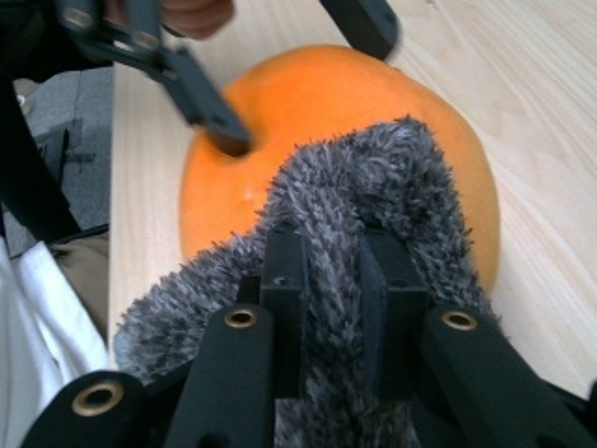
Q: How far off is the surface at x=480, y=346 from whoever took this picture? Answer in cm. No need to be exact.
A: 6 cm.
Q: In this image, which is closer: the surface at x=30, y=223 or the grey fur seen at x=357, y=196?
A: The grey fur seen at x=357, y=196.
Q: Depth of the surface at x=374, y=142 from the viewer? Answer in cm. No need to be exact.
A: 10 cm.
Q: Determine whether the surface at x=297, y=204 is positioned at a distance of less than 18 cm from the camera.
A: Yes.
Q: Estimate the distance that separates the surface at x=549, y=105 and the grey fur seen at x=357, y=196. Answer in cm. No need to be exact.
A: 21 cm.
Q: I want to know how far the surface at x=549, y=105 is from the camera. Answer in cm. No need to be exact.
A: 25 cm.
